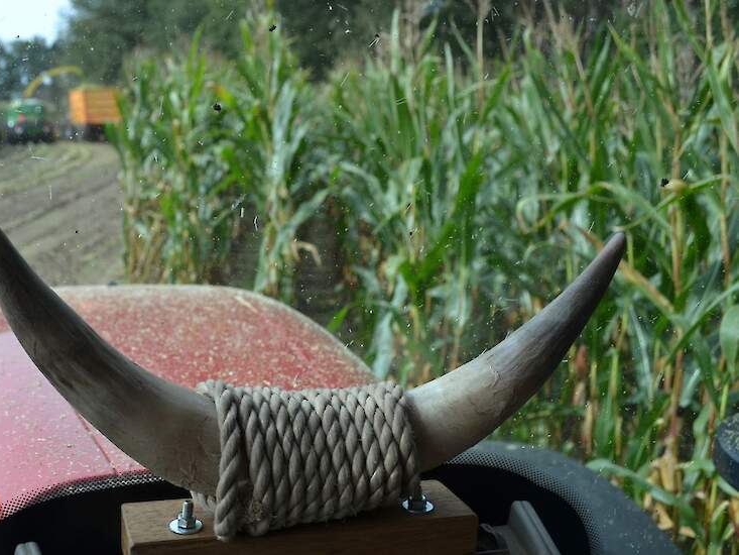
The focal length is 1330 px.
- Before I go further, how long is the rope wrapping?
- 119 mm.
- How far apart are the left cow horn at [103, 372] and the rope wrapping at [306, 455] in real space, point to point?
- 120 mm.
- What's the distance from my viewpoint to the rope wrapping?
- 695 mm.
